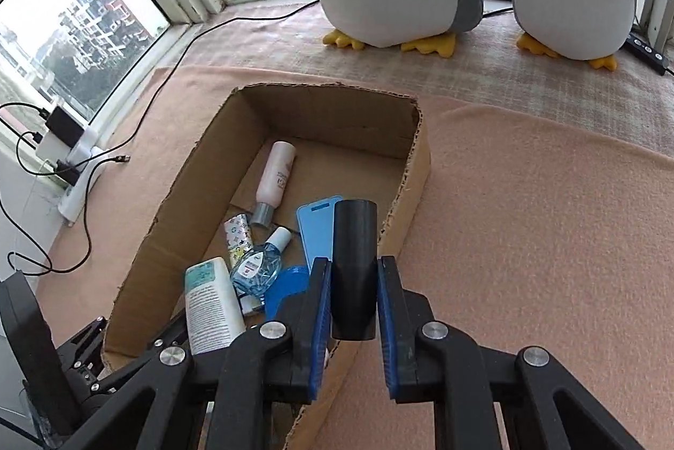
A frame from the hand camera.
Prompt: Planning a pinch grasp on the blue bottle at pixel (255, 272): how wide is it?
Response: Approximately 25 mm

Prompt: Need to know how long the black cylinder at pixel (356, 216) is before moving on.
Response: Approximately 52 mm

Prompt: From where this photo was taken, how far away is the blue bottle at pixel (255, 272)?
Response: Approximately 210 mm

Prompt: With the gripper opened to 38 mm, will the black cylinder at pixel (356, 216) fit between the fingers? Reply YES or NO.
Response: YES

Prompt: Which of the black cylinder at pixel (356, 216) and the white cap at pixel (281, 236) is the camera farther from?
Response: The white cap

